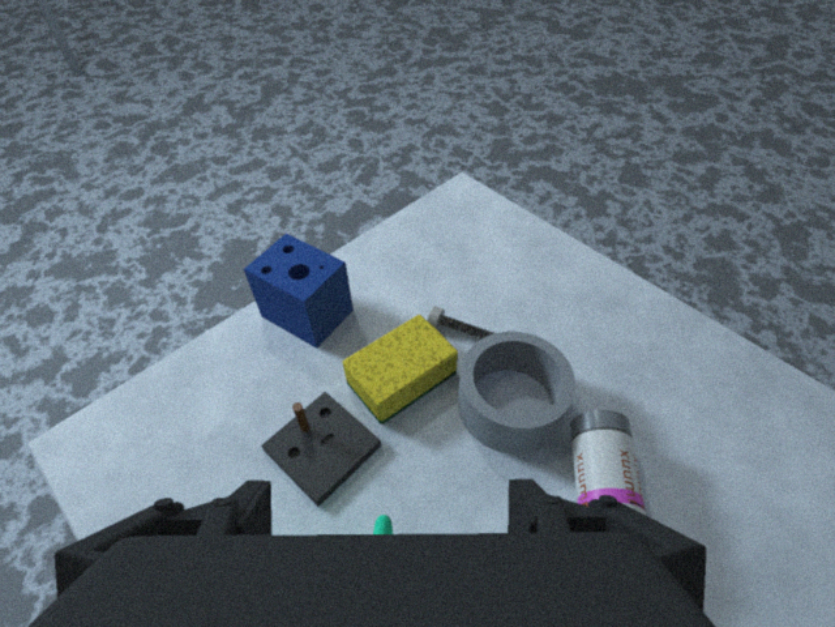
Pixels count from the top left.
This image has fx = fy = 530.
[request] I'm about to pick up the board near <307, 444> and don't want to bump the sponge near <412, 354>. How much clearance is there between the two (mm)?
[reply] 14
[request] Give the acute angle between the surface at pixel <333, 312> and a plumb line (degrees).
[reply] 0
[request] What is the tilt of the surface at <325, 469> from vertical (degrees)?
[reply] 90
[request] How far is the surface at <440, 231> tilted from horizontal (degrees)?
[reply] 0
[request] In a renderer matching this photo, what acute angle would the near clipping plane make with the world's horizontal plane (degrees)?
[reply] 39
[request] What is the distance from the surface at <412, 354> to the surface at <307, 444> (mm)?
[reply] 121
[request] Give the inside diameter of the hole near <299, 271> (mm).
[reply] 21
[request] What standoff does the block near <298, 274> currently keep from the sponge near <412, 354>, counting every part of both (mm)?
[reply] 51
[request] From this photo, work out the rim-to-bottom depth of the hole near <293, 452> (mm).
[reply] 7
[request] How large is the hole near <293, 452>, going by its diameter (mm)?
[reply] 11
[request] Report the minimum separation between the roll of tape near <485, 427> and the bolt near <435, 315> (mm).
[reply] 13
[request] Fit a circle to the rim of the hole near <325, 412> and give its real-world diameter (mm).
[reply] 11
